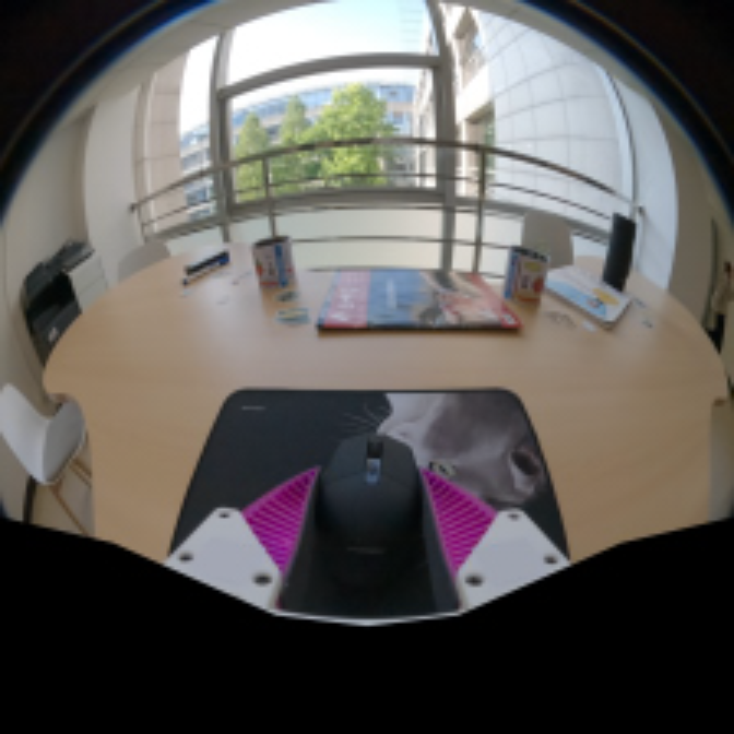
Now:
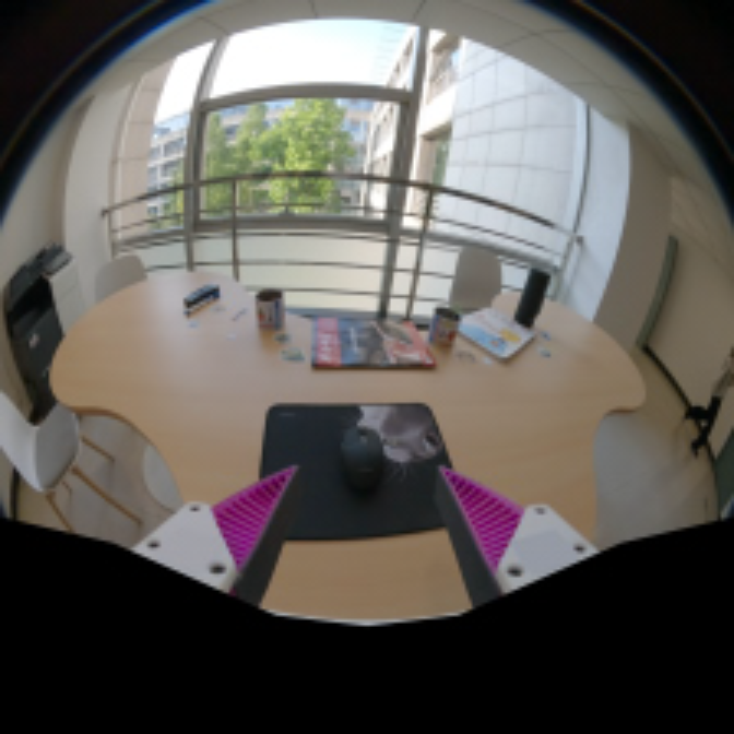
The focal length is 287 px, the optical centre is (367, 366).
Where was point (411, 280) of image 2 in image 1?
[473, 252]
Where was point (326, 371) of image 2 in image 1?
[340, 336]
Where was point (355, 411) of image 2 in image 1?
[377, 402]
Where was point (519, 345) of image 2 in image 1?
[620, 309]
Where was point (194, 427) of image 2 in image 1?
[133, 421]
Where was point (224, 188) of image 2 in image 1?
[254, 167]
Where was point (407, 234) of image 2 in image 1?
[464, 201]
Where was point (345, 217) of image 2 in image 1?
[393, 188]
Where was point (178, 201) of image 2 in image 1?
[208, 187]
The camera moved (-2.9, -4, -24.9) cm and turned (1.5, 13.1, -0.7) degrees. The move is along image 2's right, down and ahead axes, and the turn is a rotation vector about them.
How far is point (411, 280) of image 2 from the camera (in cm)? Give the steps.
Same point in image 1: (473, 252)
Lens distortion: too large to triangulate
Estimated depth ≈ 200.2 cm
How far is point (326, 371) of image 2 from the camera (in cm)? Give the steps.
Same point in image 1: (340, 336)
Lens distortion: small
Without the rotation = (340, 336) rotated by (-1.5, -13.1, 0.7) degrees = (272, 342)
Disparity in x = 272 - 326 = -54 px
Pixels from centre = 272 - 367 = -95 px
Depth = (focal length · move right - pixels from centre · move ahead) / disparity = (287 · (-2.9) - (-95) · (-24.9)) / (-54) = (-832.3 - 2365.5) / (-54) = -3197.8 / (-54) = 59.2 cm
